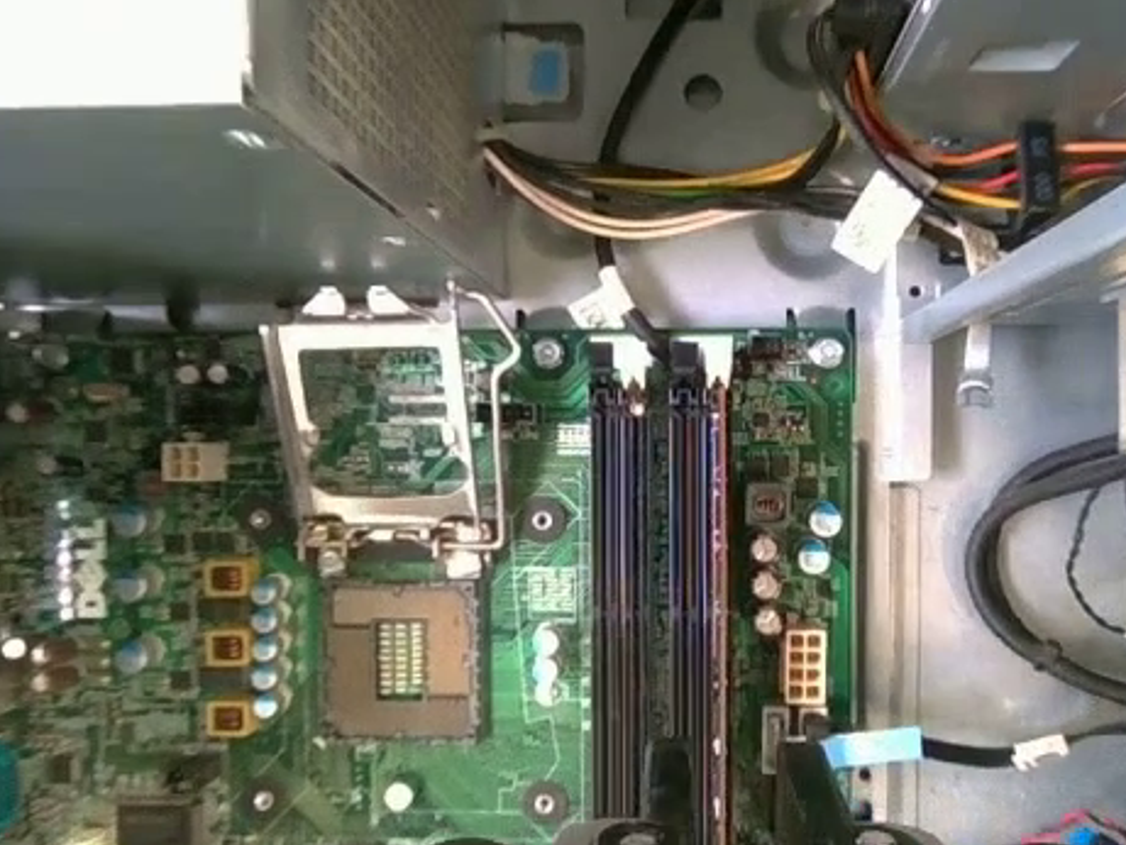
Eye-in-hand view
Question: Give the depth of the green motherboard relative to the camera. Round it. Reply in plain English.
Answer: Looks like 0.26 metres.

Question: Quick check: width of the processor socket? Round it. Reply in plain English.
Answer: The processor socket: about 0.04 metres.

